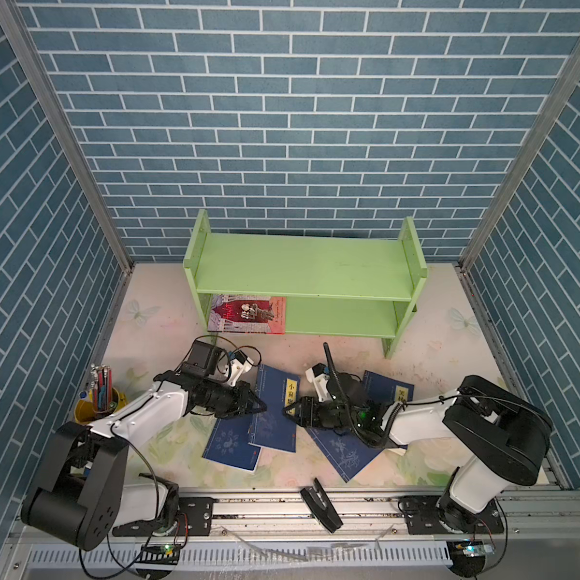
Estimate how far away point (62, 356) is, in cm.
91.8
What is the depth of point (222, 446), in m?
0.84
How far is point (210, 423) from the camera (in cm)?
88.8
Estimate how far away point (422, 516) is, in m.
0.75
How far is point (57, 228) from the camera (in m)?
0.91
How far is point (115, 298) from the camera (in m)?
1.22
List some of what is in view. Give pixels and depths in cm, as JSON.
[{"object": "black stapler", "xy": [318, 501], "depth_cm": 76.0}]
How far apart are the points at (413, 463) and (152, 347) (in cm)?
75.6
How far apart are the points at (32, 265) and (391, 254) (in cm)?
84.4
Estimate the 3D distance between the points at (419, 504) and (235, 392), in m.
0.46
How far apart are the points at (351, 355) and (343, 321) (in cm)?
13.6
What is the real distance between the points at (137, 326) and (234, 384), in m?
0.47
